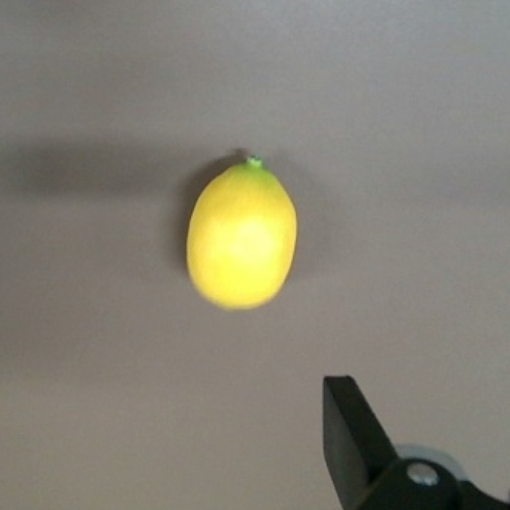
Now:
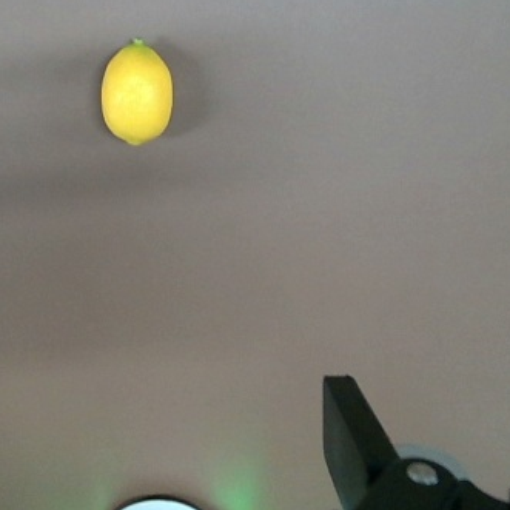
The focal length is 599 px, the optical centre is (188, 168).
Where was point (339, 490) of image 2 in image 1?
on the gripper
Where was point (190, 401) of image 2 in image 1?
out of view
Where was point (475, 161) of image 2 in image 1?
out of view
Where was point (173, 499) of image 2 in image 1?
out of view
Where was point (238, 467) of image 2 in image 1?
out of view
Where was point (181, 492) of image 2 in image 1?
out of view
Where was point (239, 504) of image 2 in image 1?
out of view
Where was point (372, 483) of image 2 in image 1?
on the gripper
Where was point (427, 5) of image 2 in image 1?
out of view
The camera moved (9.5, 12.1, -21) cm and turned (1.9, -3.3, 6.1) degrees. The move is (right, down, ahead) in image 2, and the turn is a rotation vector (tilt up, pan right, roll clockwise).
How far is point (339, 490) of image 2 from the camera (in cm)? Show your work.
Same point in image 1: it moves with the camera, so can't triangulate
Depth by eye ≈ 13.2 cm
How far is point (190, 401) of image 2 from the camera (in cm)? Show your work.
Same point in image 1: out of view, so can't triangulate
Depth by eye ≈ 65.1 cm
